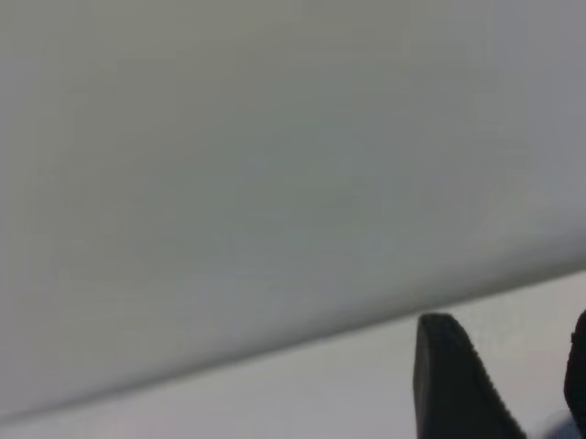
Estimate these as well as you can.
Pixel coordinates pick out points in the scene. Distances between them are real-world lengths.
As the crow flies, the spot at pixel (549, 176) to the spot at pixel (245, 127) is thirty-five centimetres.
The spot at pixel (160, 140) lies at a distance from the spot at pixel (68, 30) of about ten centimetres.
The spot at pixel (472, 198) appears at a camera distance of fifty-eight centimetres.
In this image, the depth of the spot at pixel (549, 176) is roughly sixty centimetres.
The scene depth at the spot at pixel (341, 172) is fifty centimetres.
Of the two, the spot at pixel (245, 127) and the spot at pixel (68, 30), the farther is the spot at pixel (245, 127).
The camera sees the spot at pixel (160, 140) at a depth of forty-two centimetres.
